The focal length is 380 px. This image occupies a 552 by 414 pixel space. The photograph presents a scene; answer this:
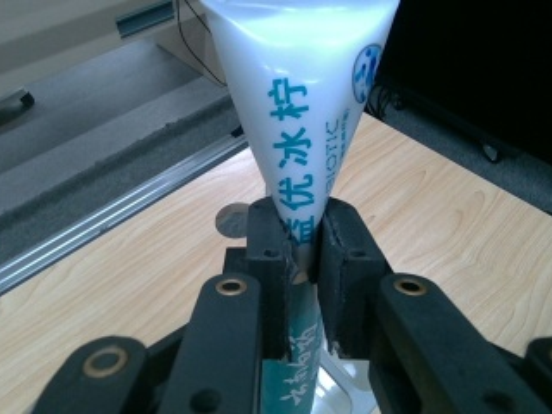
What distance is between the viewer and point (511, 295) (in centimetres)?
35.1

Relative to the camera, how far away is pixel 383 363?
74mm

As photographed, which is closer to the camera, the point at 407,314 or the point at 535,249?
the point at 407,314

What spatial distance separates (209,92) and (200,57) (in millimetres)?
164

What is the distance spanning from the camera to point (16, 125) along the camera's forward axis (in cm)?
151.2

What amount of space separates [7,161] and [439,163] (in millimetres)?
1525

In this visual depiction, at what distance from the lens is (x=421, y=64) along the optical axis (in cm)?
132.0

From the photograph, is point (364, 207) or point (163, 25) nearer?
point (364, 207)

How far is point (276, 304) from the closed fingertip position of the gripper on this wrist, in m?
0.037

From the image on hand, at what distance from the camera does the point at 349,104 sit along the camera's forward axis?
2.93 inches

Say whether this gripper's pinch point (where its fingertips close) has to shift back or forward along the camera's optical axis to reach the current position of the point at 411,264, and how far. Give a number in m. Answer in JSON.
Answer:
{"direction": "forward", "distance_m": 0.261}

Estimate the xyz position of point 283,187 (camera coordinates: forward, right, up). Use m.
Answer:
(0.084, 0.002, 0.004)

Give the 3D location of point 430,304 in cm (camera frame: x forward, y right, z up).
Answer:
(6.7, 2.7, -1.7)

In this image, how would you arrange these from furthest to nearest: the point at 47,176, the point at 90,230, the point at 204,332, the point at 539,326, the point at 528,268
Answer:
the point at 47,176 → the point at 90,230 → the point at 528,268 → the point at 539,326 → the point at 204,332

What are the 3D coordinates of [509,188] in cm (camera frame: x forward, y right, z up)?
(127.6, 78.0, 6.1)

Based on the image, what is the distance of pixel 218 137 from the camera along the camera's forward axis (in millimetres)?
1446

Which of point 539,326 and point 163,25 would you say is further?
point 163,25

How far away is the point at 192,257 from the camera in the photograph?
1.259 feet

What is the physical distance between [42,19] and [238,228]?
1.076 metres

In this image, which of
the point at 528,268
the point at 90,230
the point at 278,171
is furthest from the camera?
the point at 90,230

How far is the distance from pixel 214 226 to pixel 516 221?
32.3cm

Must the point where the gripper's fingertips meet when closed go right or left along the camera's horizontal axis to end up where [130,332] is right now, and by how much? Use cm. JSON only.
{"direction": "left", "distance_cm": 13.8}

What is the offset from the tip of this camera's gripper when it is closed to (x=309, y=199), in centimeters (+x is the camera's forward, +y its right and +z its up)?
(-2.8, 0.3, 0.9)

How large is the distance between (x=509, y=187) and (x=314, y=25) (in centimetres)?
144.0

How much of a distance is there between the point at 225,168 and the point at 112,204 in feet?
2.961

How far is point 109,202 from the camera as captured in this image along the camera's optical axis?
1.238 meters

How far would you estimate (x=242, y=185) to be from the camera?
447 millimetres
